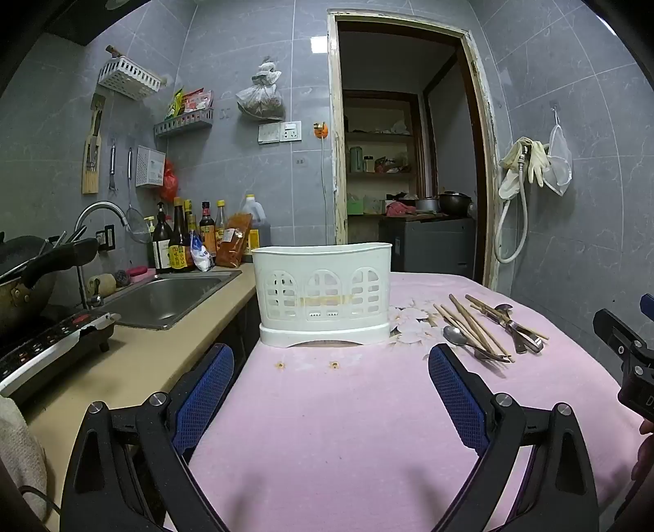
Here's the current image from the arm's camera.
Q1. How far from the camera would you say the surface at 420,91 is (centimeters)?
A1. Roughly 177.4 cm from the viewpoint.

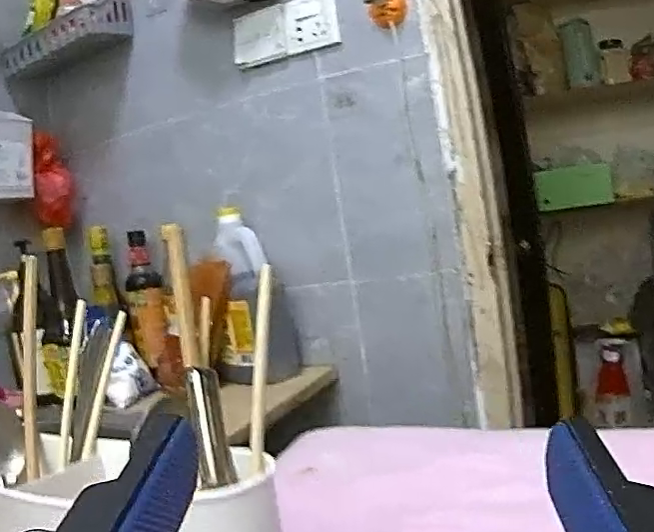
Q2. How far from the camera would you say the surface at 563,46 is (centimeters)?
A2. Roughly 188.7 cm from the viewpoint.

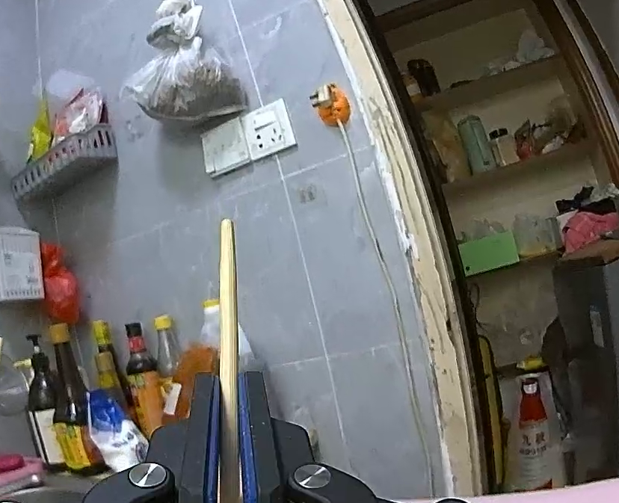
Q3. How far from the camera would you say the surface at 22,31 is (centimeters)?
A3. Roughly 97.8 cm from the viewpoint.

